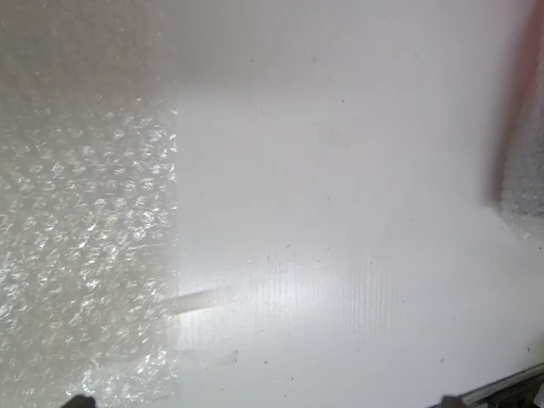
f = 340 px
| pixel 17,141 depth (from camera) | 0.188 m |
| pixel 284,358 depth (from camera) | 0.280 m |
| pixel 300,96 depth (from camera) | 0.254 m |
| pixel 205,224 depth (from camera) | 0.237 m |
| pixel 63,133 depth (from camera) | 0.196 m |
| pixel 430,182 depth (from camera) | 0.316 m |
